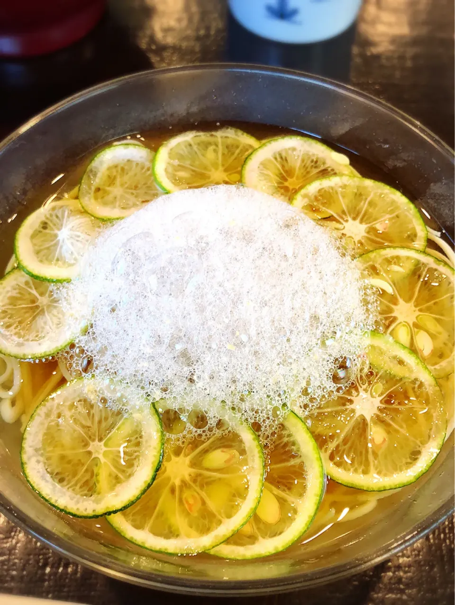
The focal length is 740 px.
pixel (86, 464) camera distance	8.6 in
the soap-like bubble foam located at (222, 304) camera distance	9.2 in
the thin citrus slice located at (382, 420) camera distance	9.0 in
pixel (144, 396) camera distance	8.9 in
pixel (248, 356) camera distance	9.1 in
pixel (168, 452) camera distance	8.9 in
